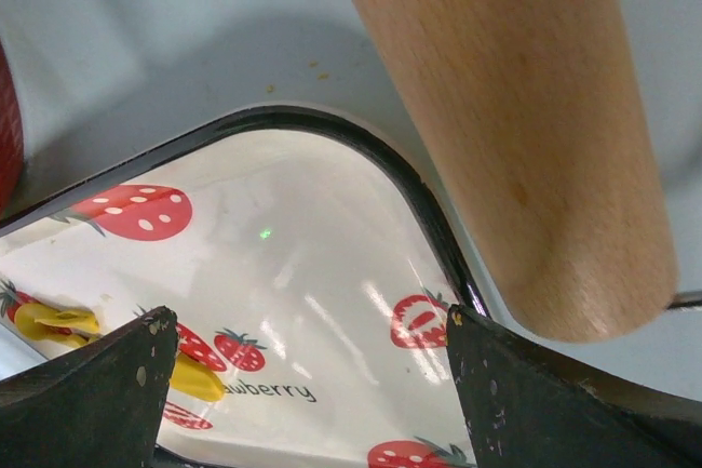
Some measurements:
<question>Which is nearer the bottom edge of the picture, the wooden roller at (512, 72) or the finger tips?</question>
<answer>The finger tips are closer to the bottom edge than the wooden roller at (512, 72).</answer>
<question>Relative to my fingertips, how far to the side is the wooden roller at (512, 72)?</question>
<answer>Maybe 3.8 centimeters to the right.</answer>
